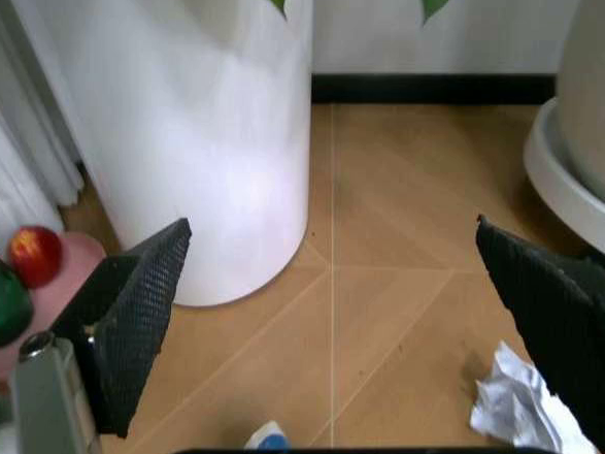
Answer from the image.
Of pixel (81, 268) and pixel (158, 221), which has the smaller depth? Pixel (158, 221).
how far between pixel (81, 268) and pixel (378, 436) 50.6 cm.
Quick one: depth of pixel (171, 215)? 43.3 cm.
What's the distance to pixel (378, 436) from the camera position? 41.0 cm.
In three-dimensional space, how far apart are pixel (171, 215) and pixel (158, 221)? 2.5 cm.
